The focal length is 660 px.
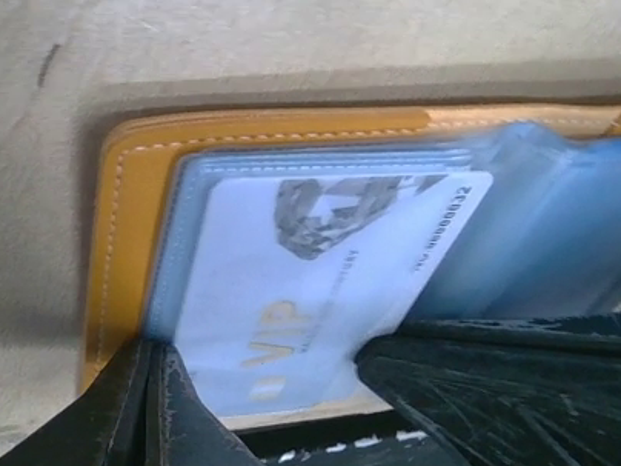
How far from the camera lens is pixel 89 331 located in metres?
0.132

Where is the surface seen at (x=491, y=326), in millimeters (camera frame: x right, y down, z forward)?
(41, 22, 162)

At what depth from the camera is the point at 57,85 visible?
9.4 centimetres

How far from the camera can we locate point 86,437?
0.084m

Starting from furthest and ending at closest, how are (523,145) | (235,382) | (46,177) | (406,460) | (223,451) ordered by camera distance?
(406,460) → (235,382) → (523,145) → (46,177) → (223,451)

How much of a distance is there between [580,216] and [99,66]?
0.374ft

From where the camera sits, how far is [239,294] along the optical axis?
0.446ft

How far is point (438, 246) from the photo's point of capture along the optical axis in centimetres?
14.7

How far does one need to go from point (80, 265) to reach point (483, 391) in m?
0.093

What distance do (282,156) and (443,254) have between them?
0.052 metres

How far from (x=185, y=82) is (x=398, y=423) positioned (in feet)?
0.597

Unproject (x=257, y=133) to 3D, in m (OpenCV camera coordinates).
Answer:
(-0.009, -0.017, 0.112)

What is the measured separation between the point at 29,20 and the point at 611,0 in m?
0.107

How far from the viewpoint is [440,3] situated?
11.7 centimetres

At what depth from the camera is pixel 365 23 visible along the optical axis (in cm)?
11.3

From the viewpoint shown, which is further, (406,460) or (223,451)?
(406,460)

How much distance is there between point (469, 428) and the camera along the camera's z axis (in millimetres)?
164

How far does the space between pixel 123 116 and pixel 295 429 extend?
5.80 inches

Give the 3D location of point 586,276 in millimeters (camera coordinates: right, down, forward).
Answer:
(69, 11, 185)

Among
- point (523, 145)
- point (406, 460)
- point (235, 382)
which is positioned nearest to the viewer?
point (523, 145)

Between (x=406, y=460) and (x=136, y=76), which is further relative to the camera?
(x=406, y=460)

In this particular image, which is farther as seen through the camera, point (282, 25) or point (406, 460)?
point (406, 460)

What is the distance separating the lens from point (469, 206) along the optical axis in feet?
0.460
